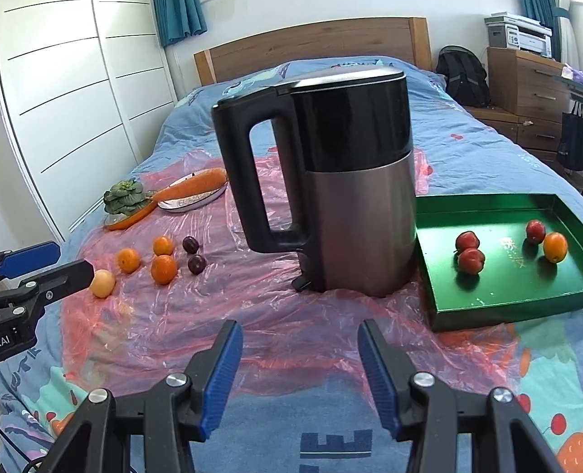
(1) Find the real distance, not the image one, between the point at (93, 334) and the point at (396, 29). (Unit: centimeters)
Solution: The straight-line distance between the point at (93, 334) and the point at (396, 29) is 195.8 centimetres.
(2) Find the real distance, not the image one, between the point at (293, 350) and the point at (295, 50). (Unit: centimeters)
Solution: The straight-line distance between the point at (293, 350) and the point at (295, 50) is 178.8 centimetres.
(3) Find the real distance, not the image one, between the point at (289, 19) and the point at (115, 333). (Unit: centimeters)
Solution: The straight-line distance between the point at (289, 19) and the point at (115, 333) is 188.7 centimetres.
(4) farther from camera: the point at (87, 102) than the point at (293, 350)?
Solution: yes
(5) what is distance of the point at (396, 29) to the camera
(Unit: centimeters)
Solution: The point at (396, 29) is at a depth of 127.8 centimetres.
